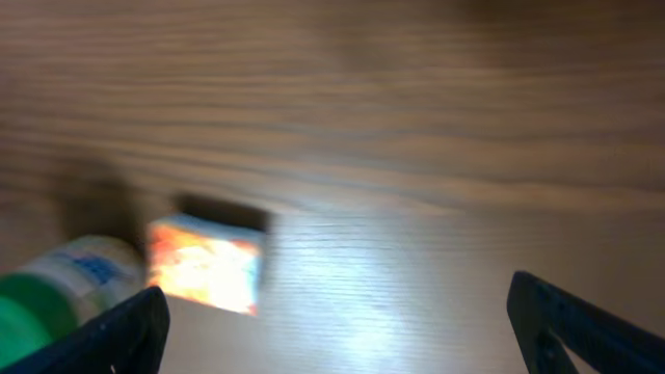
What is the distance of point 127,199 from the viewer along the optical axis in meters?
0.25

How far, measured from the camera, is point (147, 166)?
239mm

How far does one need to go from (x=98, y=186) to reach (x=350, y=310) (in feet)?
0.68

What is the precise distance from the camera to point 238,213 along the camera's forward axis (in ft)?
0.78

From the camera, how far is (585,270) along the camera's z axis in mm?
213

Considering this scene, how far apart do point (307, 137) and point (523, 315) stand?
0.521 feet

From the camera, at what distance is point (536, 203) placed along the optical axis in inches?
8.16

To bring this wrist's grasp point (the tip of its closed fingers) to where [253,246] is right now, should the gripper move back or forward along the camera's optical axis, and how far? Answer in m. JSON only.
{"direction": "forward", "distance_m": 0.124}

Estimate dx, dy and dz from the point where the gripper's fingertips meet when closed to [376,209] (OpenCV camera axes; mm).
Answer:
(31, -19, 128)

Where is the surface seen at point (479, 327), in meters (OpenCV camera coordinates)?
(0.104, 0.099, 0.233)

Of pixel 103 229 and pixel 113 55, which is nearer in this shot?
pixel 113 55

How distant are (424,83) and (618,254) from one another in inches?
6.34

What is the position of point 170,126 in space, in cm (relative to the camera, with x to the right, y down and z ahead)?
(-10.8, -4.0, 22.9)

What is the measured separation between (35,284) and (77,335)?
0.17 m

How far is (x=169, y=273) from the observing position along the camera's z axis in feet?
0.73

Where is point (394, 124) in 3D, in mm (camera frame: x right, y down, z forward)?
(40, -38, 208)

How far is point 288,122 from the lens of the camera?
21.7cm

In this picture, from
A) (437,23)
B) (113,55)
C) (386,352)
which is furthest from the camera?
(386,352)

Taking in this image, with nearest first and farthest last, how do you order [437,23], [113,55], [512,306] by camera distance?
[512,306], [437,23], [113,55]

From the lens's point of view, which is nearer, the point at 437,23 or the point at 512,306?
the point at 512,306

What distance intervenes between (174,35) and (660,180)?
1.006 feet

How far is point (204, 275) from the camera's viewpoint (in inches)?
8.49

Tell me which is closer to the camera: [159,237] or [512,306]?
[512,306]

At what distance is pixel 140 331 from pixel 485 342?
230 millimetres

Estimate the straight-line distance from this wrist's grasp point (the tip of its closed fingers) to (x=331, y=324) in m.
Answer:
0.17

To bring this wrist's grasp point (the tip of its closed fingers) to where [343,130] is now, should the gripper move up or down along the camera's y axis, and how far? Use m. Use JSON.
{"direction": "up", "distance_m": 0.070}

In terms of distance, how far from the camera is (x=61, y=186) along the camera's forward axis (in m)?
0.25
